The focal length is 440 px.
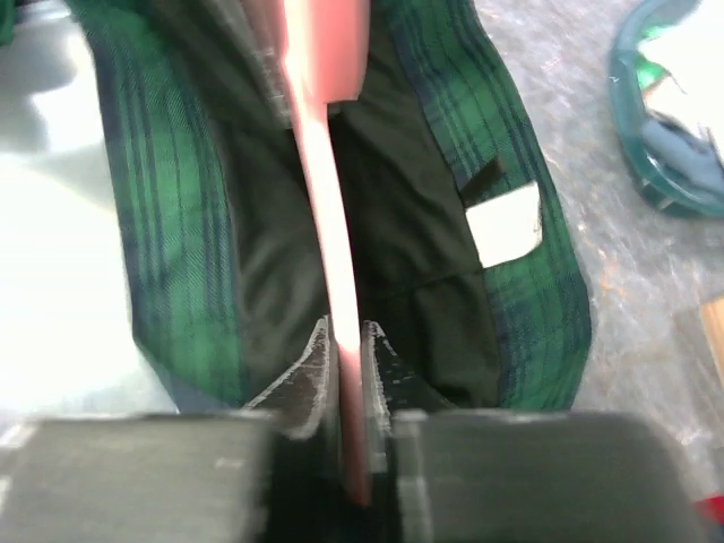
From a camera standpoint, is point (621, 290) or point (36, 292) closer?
point (621, 290)

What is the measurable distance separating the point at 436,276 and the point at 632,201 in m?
0.354

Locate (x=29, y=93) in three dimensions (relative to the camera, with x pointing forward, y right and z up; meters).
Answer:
(0.612, -0.463, 0.251)

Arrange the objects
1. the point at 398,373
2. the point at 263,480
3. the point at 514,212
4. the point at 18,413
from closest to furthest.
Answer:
the point at 263,480
the point at 398,373
the point at 514,212
the point at 18,413

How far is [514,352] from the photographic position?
8.36 inches

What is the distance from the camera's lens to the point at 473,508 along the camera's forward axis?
3.0cm

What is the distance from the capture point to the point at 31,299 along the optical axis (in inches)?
20.28

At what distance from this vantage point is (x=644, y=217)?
45.9 centimetres

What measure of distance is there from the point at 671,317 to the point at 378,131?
14.50 inches

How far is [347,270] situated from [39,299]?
0.543 m

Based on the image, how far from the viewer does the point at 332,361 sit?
0.108 metres

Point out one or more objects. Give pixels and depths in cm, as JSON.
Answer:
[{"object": "single white label", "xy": [506, 223], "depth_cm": 21.8}]

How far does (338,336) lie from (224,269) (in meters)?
0.078

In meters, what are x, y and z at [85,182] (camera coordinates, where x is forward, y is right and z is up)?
(0.556, -0.349, 0.114)

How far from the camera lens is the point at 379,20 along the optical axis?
23.6cm

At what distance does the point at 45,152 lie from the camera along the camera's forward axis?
577 mm

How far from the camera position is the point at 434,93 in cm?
23.2

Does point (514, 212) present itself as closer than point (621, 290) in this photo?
Yes
